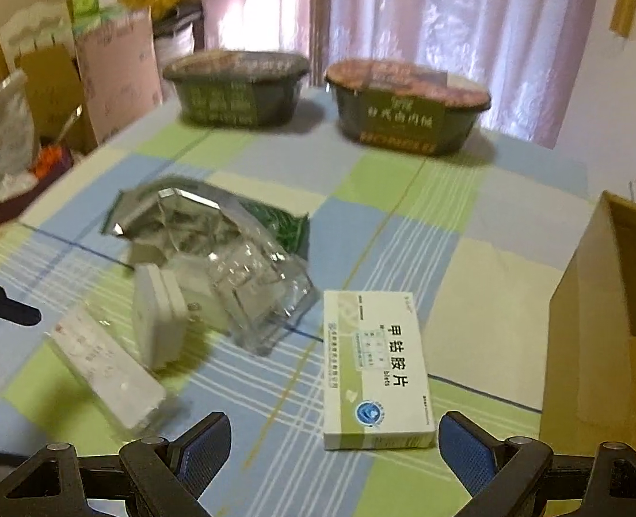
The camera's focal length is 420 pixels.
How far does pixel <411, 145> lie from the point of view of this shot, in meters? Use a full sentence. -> Pixel <411, 145> sits 0.522 meters from the camera.
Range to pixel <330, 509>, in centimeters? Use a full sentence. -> From where the picture was taken, pixel <330, 509> is about 22.9 centimeters away.
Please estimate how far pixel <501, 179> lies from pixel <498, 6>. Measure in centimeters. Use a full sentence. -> Between pixel <501, 179> and pixel <498, 6>, the distance is 101.1 centimeters.
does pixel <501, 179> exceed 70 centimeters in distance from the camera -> No.
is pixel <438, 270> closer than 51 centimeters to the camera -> Yes.
